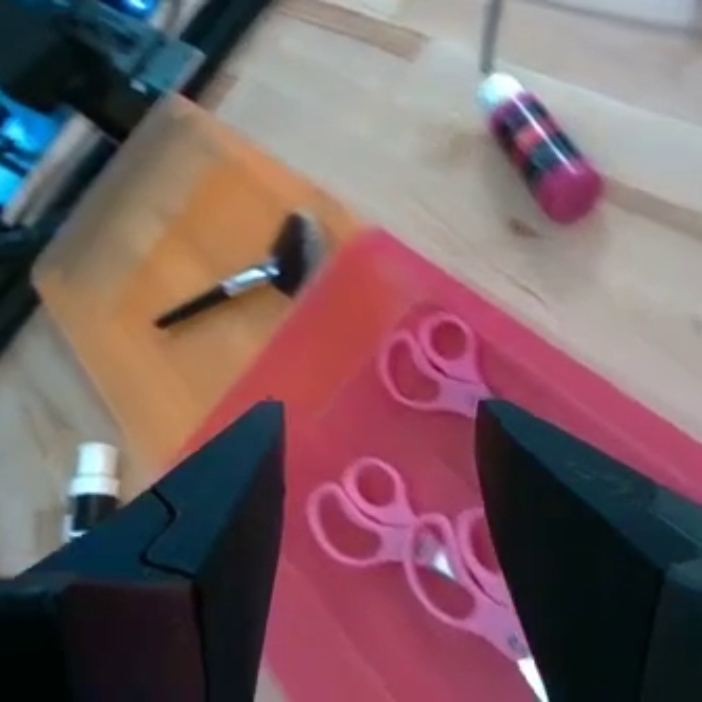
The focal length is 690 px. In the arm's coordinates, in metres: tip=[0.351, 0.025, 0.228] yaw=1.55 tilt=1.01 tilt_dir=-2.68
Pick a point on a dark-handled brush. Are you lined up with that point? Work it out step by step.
Dark-handled brush: at (233, 279)
Where the gripper would land, going straight down: (699, 587)
Offset right in the picture ≈ -0.250 m
Offset up in the picture ≈ 0.219 m
Picture right, in the arm's axes = (cos(yaw), sin(yaw)) = (cos(1.55), sin(1.55)) = (0.021, 1.000)
Picture up, in the arm's axes = (-sin(yaw), cos(yaw)) = (-1.000, 0.021)
Move = offset right · picture right + offset up · picture up = -0.250 · (0.021, 1.000) + 0.219 · (-1.000, 0.021) = (-0.224, -0.245) m
Goal = tip + move = (0.351, 0.025) + (-0.224, -0.245) = (0.127, -0.220) m
Length of the move = √((-0.224)² + (-0.245)²) = 0.332 m
Lined up (within 0.02 m)? 0.332 ≥ 0.02, so no
